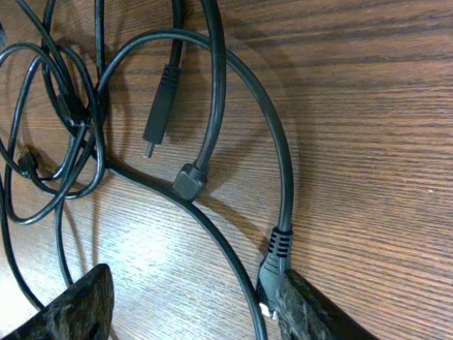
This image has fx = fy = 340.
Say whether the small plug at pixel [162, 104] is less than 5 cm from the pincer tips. No.
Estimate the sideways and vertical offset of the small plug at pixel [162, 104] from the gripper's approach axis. Left 2.0 cm / up 2.4 cm.
